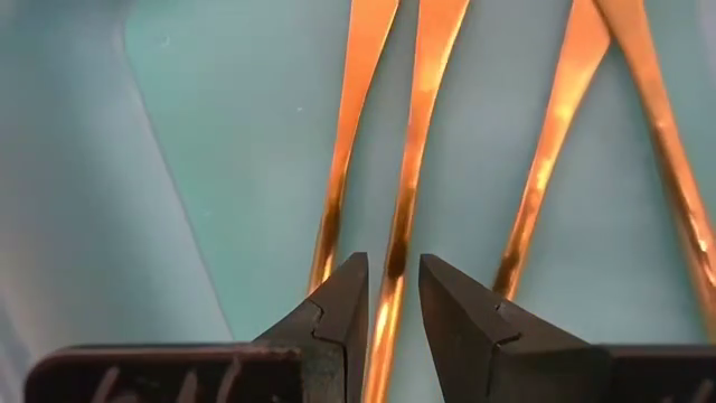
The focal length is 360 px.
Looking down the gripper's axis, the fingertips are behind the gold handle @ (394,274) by 0.7 centimetres.
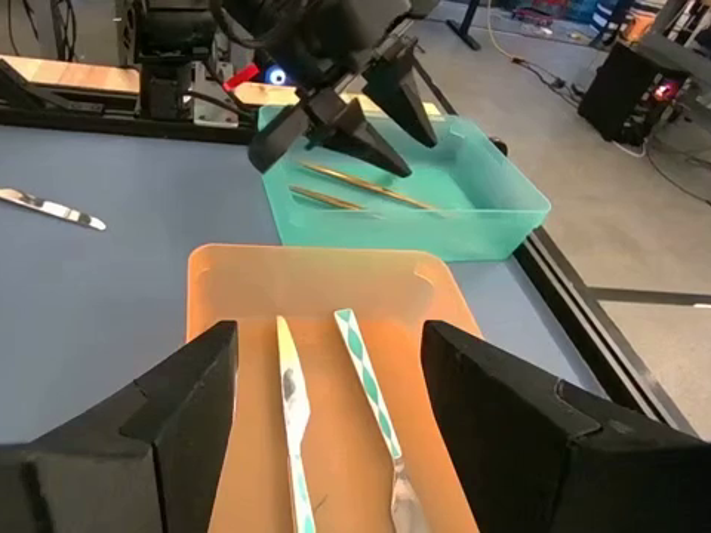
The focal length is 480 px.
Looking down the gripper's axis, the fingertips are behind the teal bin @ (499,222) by 32.7 centimetres.
